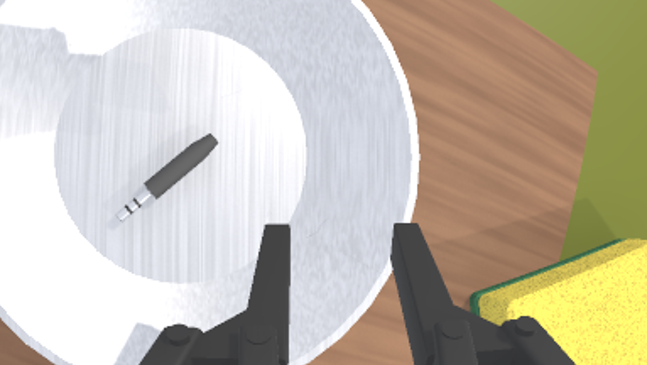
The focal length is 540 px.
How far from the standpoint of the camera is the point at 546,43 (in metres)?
0.239

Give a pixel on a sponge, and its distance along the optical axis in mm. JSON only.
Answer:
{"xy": [587, 318], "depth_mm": 204}

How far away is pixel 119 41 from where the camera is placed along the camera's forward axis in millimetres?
172

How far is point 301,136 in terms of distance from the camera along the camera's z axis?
7.57 inches

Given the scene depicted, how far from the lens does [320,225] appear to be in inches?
7.41

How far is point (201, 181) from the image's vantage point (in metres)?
0.180

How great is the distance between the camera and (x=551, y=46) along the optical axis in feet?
0.788

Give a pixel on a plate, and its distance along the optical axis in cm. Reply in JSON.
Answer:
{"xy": [139, 93], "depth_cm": 17.4}

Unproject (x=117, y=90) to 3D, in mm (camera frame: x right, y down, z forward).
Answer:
(-69, -31, 171)

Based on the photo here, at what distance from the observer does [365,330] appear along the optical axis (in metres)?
0.202

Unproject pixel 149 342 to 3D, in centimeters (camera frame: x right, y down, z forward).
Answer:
(-5.5, 5.1, 16.1)

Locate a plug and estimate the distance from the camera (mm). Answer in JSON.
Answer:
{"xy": [171, 174], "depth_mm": 170}

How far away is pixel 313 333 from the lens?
0.565ft
